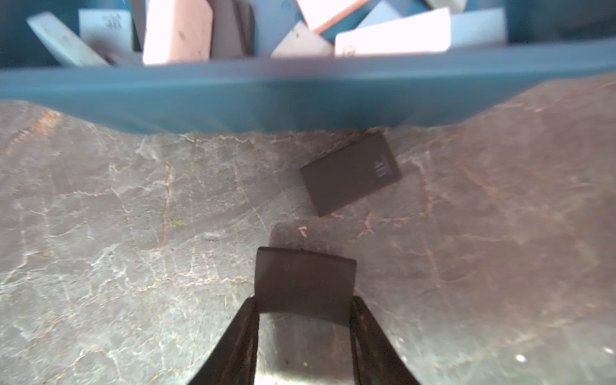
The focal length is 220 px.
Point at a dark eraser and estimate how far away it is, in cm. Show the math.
Position in the image: (360, 169)
Endpoints: (309, 193), (392, 153)
Span in the image = √((392 - 309)² + (193 - 153)²) = 92 px
Actual span ≈ 4.4 cm
Distance = focal length · actual span / span in the image = 220 · 4.4 / 92 = 10.5 cm
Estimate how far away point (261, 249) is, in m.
0.097
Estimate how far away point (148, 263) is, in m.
0.114
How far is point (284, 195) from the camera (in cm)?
11.4
